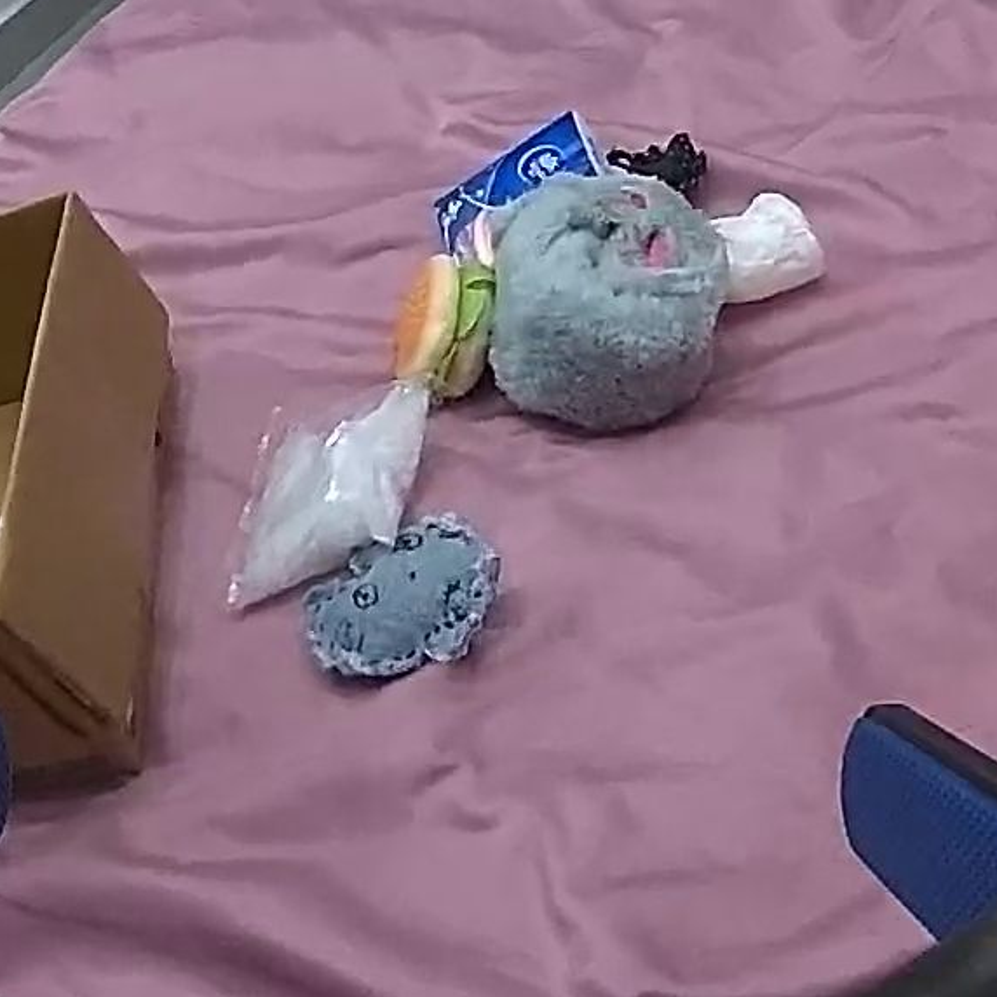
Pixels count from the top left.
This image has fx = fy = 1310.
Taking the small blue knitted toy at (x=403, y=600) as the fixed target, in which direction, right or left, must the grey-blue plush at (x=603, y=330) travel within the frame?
left
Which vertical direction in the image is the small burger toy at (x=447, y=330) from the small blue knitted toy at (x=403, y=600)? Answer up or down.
up
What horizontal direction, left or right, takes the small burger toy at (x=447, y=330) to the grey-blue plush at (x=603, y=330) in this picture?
right
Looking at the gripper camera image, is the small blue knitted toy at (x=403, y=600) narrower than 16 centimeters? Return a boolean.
true
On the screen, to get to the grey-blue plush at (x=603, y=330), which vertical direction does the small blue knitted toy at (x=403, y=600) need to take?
up
